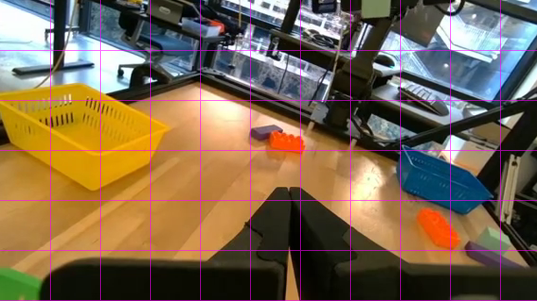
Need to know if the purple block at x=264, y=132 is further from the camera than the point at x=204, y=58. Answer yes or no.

No.

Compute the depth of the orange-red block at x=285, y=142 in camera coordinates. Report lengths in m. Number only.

0.59

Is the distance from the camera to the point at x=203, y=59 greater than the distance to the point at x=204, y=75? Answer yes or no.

Yes.

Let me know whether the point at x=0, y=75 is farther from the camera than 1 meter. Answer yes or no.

Yes.

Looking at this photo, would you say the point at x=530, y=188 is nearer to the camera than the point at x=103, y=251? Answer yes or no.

No.

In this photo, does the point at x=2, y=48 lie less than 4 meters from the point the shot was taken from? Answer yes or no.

Yes.

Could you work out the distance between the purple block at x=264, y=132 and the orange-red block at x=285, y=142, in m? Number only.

0.05

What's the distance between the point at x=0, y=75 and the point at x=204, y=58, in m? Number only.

1.57

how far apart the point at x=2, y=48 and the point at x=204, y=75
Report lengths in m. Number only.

3.07

